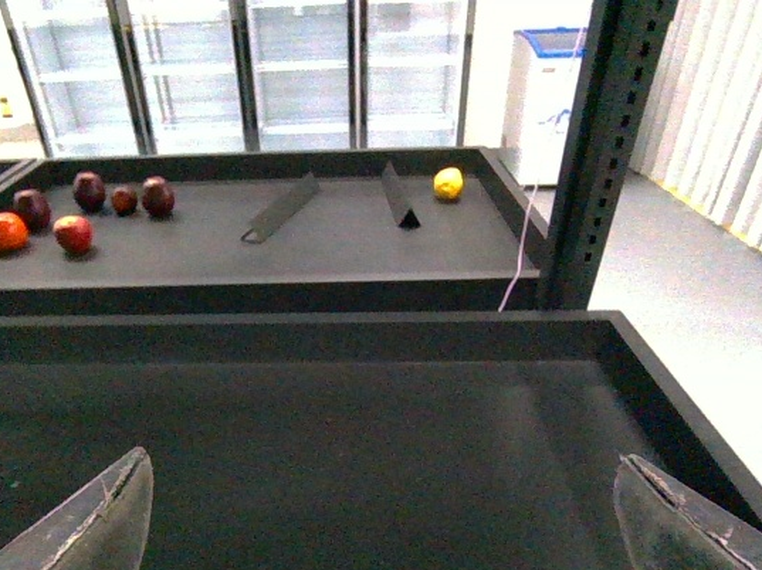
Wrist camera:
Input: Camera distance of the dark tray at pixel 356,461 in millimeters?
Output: 642 mm
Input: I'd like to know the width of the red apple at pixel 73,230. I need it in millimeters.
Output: 64 mm
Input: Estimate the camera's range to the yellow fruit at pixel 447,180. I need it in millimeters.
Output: 1303 mm
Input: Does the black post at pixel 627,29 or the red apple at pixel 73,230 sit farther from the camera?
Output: The red apple
